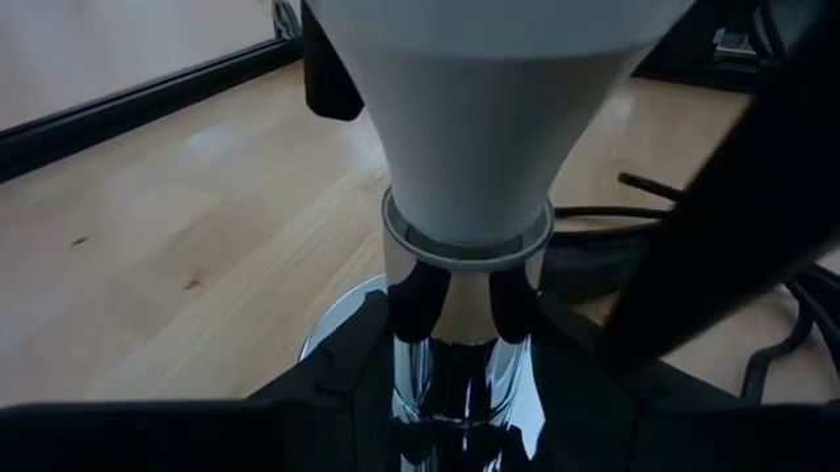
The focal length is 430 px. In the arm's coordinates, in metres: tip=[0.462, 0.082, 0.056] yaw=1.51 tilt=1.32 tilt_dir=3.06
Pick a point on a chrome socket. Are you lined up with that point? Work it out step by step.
Chrome socket: at (452, 380)
Spot straight below the gripper: (442, 436)
Error right in the picture ≈ -0.001 m
Error up in the picture ≈ -0.010 m, after correcting for the viewing angle (in raw pixels, the point is above the landing spot)
Picture right, in the arm's axes = (cos(yaw), sin(yaw)) = (cos(1.51), sin(1.51)) = (0.061, 0.998)
Picture up, in the arm's axes = (-sin(yaw), cos(yaw)) = (-0.998, 0.061)
Move = error right · picture right + error up · picture up = -0.001 · (0.061, 0.998) + (-0.010) · (-0.998, 0.061) = (0.010, -0.002) m
Target = tip + move = (0.462, 0.082) + (0.010, -0.002) = (0.472, 0.080) m
Length of the move = √(0.010² + (-0.002)²) = 0.010 m
Lined up (within 0.02 m)? 0.010 < 0.02, so yes
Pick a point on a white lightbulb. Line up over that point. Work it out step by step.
White lightbulb: at (467, 144)
Spot straight below the gripper: (442, 436)
Error right in the picture ≈ -0.006 m, after correcting for the viewing angle (in raw pixels, the point is right of the landing spot)
Error up in the picture ≈ -0.017 m, after correcting for the viewing angle (in raw pixels, the point is above the landing spot)
Picture right, in the arm's axes = (cos(yaw), sin(yaw)) = (cos(1.51), sin(1.51)) = (0.061, 0.998)
Picture up, in the arm's axes = (-sin(yaw), cos(yaw)) = (-0.998, 0.061)
Move = error right · picture right + error up · picture up = -0.006 · (0.061, 0.998) + (-0.017) · (-0.998, 0.061) = (0.017, -0.007) m
Target = tip + move = (0.462, 0.082) + (0.017, -0.007) = (0.479, 0.075) m
Length of the move = √(0.017² + (-0.007)²) = 0.018 m
Already lined up (within 0.02 m)? 0.018 < 0.02, so yes
